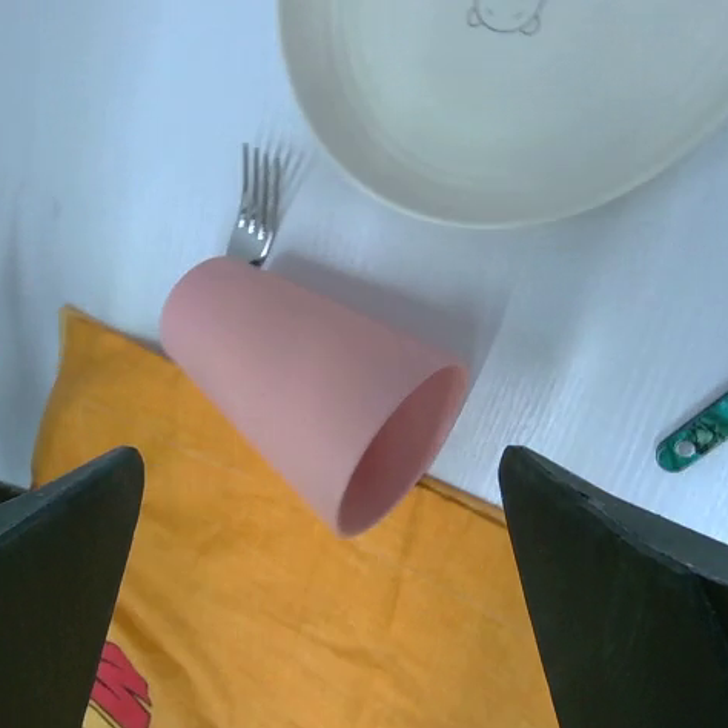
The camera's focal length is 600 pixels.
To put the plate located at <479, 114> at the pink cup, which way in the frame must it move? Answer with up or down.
down
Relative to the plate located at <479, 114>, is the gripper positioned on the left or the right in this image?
left
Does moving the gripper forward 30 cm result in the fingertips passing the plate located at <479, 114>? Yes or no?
yes
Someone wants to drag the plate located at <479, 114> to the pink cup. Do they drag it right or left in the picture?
left
